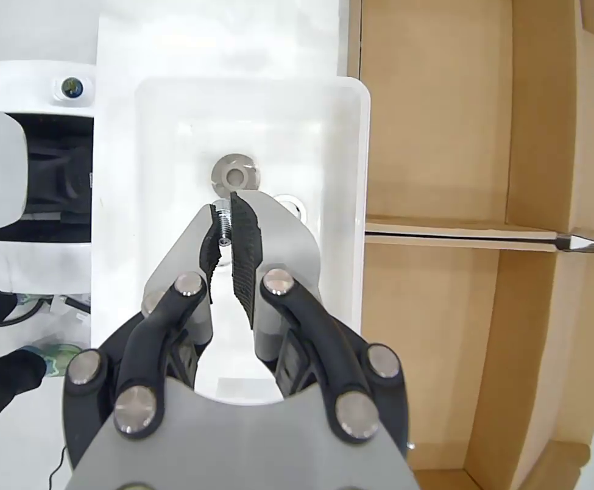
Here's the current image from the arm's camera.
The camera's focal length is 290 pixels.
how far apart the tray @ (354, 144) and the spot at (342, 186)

49 millimetres

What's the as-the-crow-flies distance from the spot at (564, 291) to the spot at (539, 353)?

71 millimetres

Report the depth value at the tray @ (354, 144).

264 millimetres

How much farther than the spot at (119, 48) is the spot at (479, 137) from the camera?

74 millimetres

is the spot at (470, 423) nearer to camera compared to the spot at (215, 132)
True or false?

False

